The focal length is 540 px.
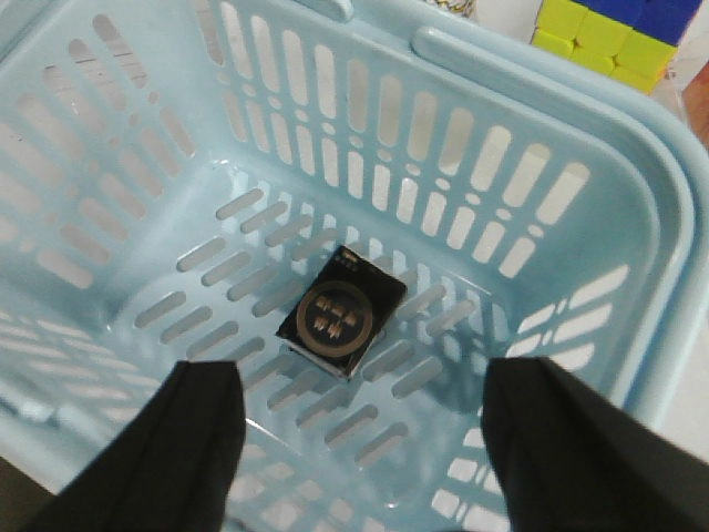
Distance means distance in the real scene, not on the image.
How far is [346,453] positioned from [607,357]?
0.193m

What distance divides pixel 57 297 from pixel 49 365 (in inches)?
4.61

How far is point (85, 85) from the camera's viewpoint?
0.950 ft

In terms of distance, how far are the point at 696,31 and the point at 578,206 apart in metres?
0.295

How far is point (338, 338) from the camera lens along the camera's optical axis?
338 millimetres

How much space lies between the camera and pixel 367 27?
24.8 centimetres

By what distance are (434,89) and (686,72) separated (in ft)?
0.959

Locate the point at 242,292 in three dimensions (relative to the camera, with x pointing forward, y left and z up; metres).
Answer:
(0.379, 0.076, -0.027)

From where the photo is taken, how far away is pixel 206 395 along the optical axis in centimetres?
10.1

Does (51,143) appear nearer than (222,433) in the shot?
No

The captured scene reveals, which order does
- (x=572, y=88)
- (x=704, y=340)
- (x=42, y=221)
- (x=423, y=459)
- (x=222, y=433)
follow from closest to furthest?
1. (x=222, y=433)
2. (x=572, y=88)
3. (x=42, y=221)
4. (x=423, y=459)
5. (x=704, y=340)

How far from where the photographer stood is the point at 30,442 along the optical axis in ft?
0.576

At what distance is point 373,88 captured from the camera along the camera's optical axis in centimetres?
27.3

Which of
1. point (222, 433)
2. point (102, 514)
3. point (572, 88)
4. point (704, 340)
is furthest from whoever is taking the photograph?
point (704, 340)

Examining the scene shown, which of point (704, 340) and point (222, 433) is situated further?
point (704, 340)

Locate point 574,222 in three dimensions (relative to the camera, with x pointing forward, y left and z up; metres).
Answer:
(0.270, -0.110, 0.015)

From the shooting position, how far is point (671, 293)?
19.0cm

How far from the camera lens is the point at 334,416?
0.348 meters

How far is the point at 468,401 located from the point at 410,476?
0.058 meters

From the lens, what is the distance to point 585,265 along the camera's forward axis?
0.884ft

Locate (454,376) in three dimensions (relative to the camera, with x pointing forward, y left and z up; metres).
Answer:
(0.356, -0.068, -0.080)

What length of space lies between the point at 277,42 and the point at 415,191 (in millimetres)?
116

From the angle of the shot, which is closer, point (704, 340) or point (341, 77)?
point (341, 77)
